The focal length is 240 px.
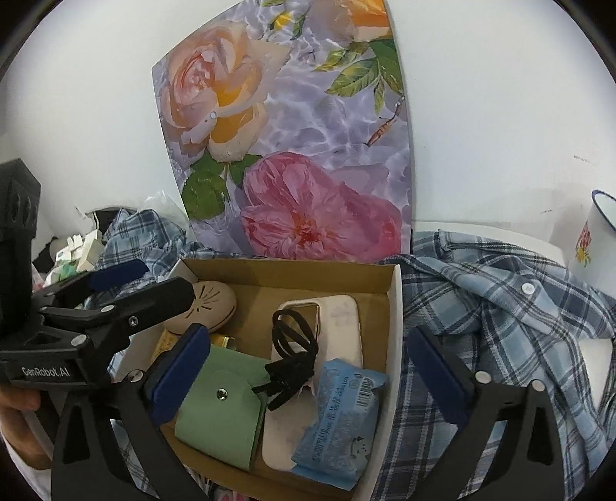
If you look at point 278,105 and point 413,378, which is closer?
point 413,378

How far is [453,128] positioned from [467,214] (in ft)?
0.330

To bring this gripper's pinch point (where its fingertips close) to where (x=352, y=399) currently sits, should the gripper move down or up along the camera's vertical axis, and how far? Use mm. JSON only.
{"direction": "down", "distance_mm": 40}

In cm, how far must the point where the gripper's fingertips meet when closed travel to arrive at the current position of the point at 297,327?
5.9

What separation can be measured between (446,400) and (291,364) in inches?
3.88

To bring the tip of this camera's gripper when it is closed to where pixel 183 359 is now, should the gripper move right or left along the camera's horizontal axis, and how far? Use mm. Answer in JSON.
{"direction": "left", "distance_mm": 49}

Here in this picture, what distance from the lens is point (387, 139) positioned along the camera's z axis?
0.155 meters

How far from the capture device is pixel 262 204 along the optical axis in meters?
0.241

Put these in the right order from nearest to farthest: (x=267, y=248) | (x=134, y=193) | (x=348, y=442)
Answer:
(x=348, y=442), (x=267, y=248), (x=134, y=193)

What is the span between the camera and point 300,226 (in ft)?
0.770

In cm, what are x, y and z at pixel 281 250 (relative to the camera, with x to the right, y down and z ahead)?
(-2.8, -0.8, 26.4)

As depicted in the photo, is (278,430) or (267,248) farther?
(267,248)

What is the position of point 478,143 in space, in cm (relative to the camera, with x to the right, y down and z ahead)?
(17.6, -11.7, 17.3)

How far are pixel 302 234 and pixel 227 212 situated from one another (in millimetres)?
100

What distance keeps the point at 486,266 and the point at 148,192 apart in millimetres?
524

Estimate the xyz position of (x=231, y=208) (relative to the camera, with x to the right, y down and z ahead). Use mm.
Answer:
(-88, -58, 263)

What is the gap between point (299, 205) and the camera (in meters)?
0.223

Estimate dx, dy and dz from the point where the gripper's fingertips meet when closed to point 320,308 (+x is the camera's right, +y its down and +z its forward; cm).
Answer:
(1.1, 0.5, 6.5)

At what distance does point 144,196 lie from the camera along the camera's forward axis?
1.262 feet

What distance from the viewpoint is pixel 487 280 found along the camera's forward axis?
14.2cm

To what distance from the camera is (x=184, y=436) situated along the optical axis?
132 millimetres

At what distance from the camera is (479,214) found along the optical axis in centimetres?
22.0

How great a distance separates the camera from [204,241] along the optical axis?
0.322 meters

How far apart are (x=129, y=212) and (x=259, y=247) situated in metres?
0.359

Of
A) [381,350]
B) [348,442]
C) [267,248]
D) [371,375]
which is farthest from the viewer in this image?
[267,248]

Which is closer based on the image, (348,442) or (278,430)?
(348,442)
